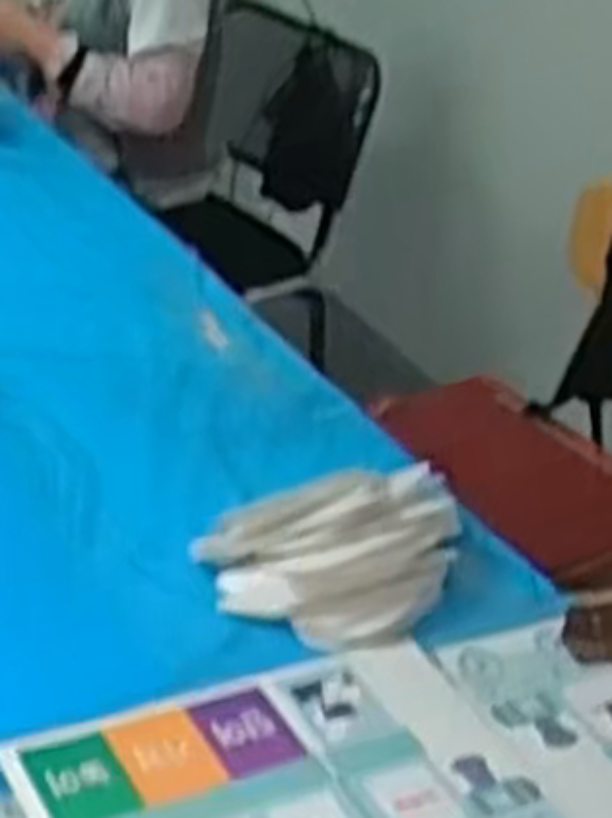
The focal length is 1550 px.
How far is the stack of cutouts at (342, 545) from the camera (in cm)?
139.6
